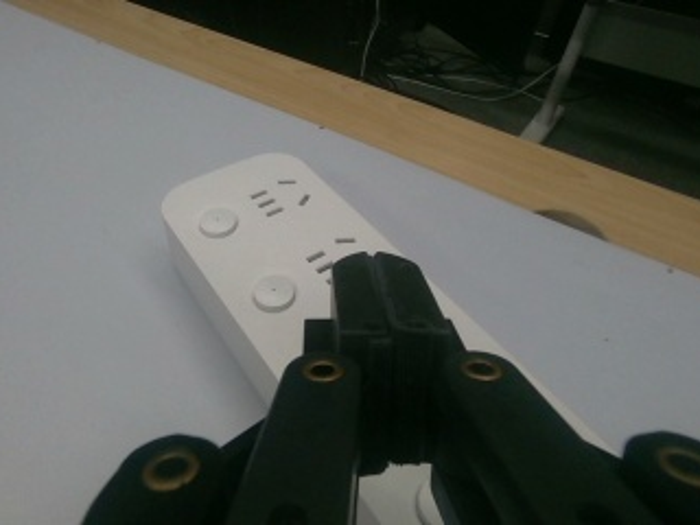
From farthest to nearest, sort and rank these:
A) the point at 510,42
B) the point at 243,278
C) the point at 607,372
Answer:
the point at 510,42 → the point at 607,372 → the point at 243,278

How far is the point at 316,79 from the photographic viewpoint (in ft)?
1.219

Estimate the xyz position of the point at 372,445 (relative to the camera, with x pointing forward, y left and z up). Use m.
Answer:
(0.077, -0.004, -0.029)

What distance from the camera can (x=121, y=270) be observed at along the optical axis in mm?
206

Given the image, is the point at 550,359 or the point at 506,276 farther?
the point at 506,276

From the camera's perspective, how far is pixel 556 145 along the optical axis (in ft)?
4.971

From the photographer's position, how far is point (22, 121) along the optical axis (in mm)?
275

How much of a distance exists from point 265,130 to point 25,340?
0.172m

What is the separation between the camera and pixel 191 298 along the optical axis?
199mm

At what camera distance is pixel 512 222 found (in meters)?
0.248

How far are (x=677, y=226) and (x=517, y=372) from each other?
0.899 feet

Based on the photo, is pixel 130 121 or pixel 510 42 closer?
pixel 130 121

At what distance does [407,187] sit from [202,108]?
5.61 inches

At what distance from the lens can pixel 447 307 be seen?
167 millimetres

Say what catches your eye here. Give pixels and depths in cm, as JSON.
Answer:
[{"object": "power strip", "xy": [261, 248], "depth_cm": 17.8}]

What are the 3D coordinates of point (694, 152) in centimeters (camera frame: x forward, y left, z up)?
(156.2, -108.2, 34.9)

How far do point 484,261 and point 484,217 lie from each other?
1.21 inches

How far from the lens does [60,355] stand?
0.575 feet
